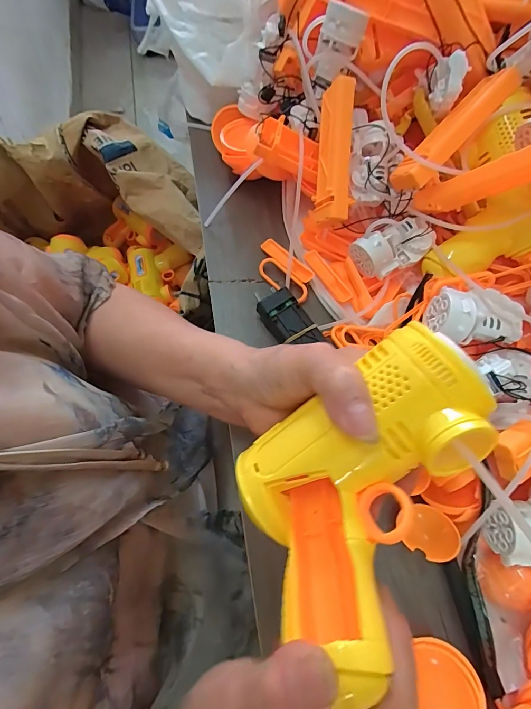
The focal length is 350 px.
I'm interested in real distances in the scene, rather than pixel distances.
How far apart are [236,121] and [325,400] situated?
339mm

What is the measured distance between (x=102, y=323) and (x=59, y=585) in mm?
170

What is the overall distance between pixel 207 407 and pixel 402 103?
0.336m

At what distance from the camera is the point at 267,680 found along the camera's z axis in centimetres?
12.6

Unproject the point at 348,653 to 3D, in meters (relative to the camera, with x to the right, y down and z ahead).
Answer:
(0.030, 0.109, 0.129)

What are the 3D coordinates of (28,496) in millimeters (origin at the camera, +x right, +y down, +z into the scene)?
(-112, 67, 167)

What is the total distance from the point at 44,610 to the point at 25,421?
0.288 feet

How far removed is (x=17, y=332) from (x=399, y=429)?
8.42 inches

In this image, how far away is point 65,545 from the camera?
0.576 feet

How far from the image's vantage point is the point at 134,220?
0.710m

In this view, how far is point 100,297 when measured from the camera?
0.282 metres

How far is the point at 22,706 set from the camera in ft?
0.472

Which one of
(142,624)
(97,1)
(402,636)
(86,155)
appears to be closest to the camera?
(402,636)

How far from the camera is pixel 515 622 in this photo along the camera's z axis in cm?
24.8

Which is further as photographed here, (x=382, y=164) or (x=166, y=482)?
(x=382, y=164)

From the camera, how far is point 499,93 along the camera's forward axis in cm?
27.1

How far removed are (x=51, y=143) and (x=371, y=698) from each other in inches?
28.59

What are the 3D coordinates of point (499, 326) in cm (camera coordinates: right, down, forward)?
(17.4, -2.1, 26.3)

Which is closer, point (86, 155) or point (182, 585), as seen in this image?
point (182, 585)

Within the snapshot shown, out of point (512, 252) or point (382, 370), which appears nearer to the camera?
point (382, 370)

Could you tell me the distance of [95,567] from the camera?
19.1 cm

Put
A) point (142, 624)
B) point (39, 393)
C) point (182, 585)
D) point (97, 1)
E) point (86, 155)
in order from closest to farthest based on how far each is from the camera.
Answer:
point (39, 393), point (142, 624), point (182, 585), point (86, 155), point (97, 1)

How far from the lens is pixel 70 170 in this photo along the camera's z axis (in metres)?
0.576
